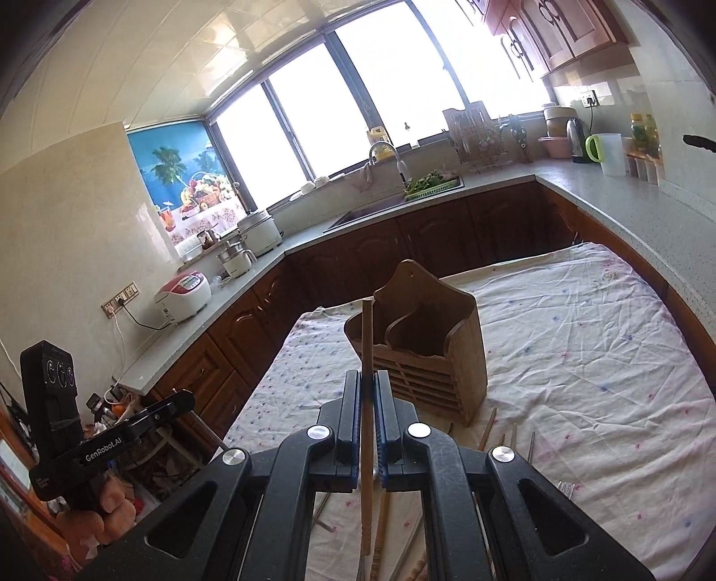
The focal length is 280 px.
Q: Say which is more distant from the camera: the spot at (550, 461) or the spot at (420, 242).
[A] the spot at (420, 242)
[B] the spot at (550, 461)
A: A
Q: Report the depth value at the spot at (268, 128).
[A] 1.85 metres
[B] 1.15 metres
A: A
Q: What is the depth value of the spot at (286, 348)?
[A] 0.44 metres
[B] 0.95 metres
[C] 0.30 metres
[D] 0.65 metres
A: D
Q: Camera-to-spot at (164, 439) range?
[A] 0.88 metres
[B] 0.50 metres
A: A
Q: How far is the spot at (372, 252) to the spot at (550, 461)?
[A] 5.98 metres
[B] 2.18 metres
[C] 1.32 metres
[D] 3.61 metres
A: C
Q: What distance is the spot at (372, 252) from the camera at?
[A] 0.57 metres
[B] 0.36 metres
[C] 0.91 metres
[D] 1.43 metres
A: D
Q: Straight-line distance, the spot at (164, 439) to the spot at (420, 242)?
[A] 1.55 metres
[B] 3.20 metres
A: A
